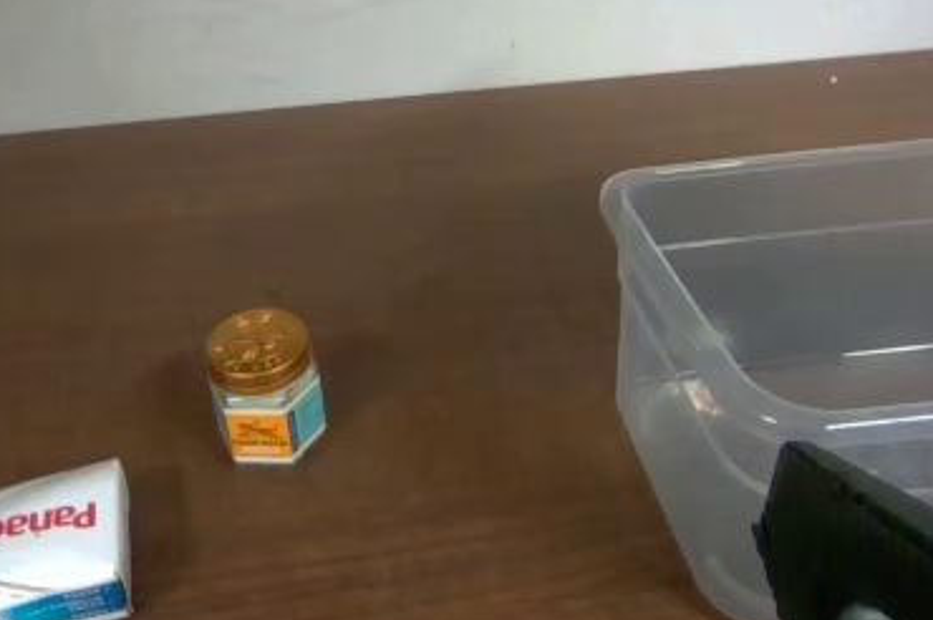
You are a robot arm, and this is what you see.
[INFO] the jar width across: 38 mm.
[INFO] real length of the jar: 59 mm.
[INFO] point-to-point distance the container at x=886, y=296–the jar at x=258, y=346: 248 mm.
